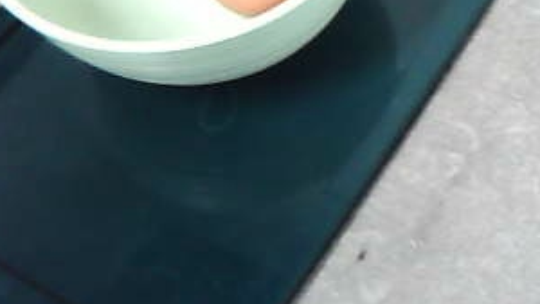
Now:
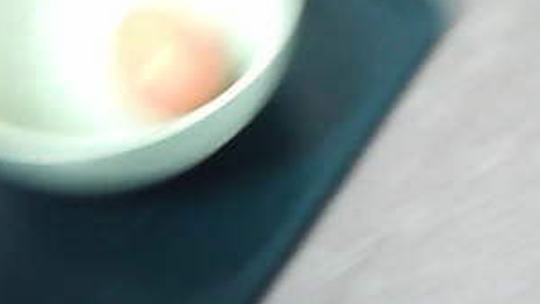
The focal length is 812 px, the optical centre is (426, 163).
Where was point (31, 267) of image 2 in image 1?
[115, 167]
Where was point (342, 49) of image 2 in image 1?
out of view
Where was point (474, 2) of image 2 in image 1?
out of view
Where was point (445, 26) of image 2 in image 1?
out of view
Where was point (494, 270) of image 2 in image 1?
out of view
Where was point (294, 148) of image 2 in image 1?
[388, 43]
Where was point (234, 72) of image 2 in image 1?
out of view
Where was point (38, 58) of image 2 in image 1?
out of view
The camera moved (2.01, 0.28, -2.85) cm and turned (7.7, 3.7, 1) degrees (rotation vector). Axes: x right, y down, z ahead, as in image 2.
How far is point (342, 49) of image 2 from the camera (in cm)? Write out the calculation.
Same point in image 1: out of view, so can't triangulate
Estimated depth ~ 37.1 cm
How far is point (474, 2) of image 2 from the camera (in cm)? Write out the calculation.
Same point in image 1: out of view, so can't triangulate
Estimated depth ~ 39.8 cm
